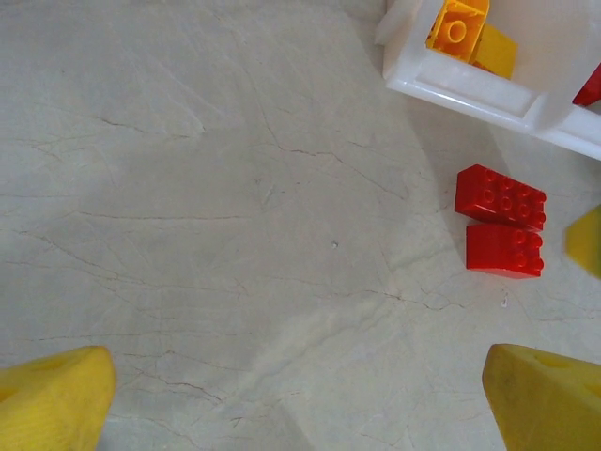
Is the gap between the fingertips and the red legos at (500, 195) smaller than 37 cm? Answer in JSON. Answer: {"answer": true}
